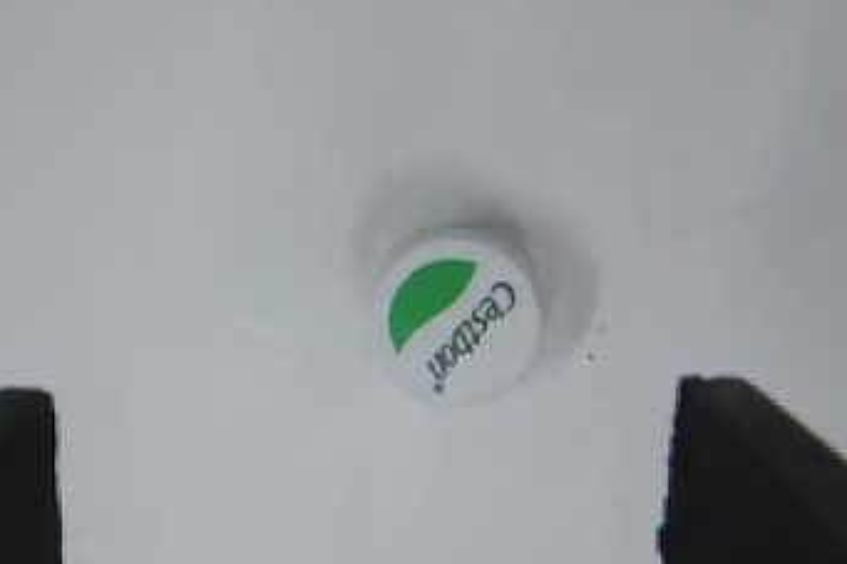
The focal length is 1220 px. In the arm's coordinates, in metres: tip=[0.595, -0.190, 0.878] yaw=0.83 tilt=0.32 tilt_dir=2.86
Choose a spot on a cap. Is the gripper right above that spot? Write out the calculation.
Cap: pixel (455, 321)
Where the gripper would land: (429, 301)
Error right in the picture: about 0.004 m
Error up in the picture: about -0.003 m
Picture right, in the arm's axes = (cos(yaw), sin(yaw)) = (cos(0.83), sin(0.83)) = (0.675, 0.738)
Picture up, in the arm's axes = (-sin(yaw), cos(yaw)) = (-0.738, 0.675)
Move = error right * picture right + error up * picture up = 0.004 * (0.675, 0.738) + (-0.003) * (-0.738, 0.675) = (0.005, 0.001) m
Target = tip + move = (0.595, -0.190) + (0.005, 0.001) = (0.600, -0.189) m
Length of the move = sqrt(0.005^2 + 0.001^2) = 0.005 m
Lined up (within 0.02 m)? 0.005 < 0.02, so yes
